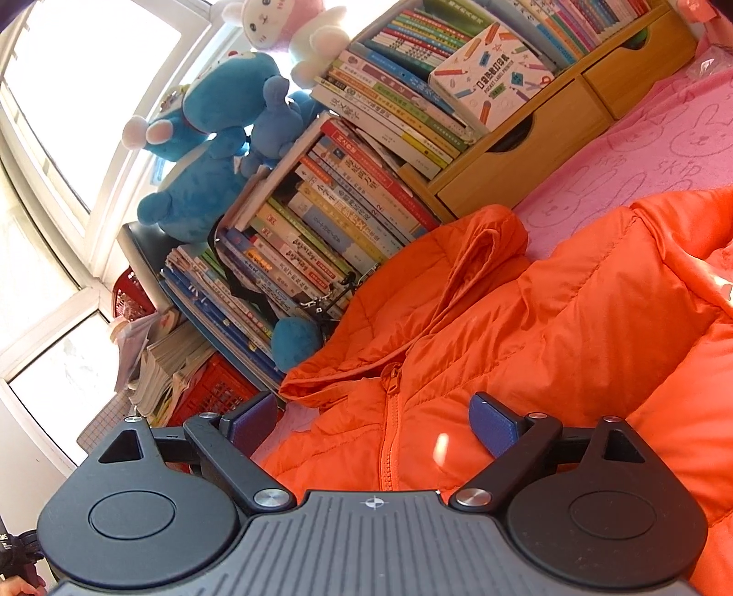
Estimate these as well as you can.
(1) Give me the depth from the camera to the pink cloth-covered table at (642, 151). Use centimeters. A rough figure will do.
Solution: 21 centimetres
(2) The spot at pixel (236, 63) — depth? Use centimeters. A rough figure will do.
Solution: 33 centimetres
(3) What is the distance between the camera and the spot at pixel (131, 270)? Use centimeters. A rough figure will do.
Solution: 47 centimetres
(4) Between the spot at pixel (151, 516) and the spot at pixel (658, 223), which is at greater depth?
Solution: the spot at pixel (658, 223)
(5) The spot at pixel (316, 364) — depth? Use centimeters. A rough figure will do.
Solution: 32 centimetres
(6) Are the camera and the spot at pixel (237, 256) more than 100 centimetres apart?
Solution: nope
